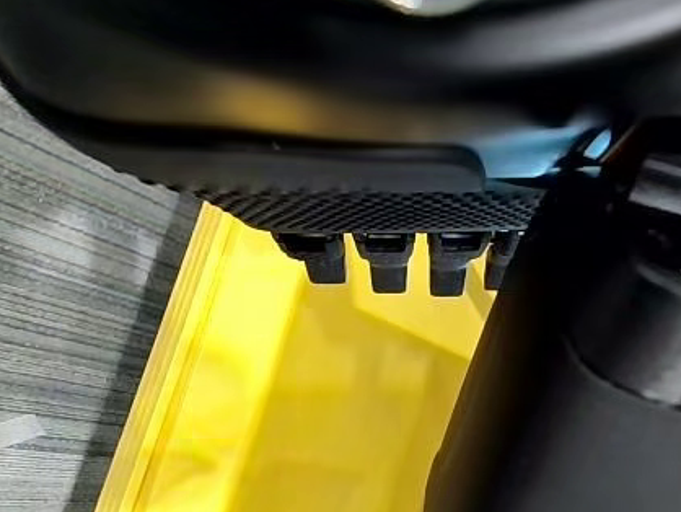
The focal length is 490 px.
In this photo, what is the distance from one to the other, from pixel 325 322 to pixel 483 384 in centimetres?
40.2

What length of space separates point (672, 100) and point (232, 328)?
1.293 feet

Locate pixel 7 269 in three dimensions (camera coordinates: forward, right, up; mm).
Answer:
(489, -286, -16)

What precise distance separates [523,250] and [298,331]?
0.40 metres

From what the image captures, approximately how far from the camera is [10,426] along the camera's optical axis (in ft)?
1.61

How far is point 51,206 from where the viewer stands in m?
0.51

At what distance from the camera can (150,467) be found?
386 millimetres

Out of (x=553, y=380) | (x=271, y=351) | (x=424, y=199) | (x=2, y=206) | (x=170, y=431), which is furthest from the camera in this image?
(x=2, y=206)

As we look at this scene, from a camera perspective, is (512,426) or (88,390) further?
(88,390)

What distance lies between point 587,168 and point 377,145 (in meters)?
0.03

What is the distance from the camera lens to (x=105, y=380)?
0.53 meters

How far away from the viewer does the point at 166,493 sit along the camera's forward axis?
393mm

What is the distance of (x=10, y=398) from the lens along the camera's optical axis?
0.49 metres

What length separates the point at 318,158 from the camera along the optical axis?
64mm

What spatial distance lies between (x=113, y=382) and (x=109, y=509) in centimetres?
16.9

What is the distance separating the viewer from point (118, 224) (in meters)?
0.54

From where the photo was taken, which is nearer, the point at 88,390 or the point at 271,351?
the point at 271,351

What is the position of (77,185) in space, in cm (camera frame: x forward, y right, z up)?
(51.9, -23.8, 6.1)

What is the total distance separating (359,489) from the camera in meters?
0.50

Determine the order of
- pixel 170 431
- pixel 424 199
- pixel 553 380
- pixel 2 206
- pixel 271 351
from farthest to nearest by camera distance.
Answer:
pixel 2 206 > pixel 271 351 > pixel 170 431 > pixel 424 199 > pixel 553 380

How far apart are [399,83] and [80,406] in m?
0.56

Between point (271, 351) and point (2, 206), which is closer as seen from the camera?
point (271, 351)

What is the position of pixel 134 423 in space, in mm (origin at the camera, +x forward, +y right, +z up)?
(405, -159, -132)
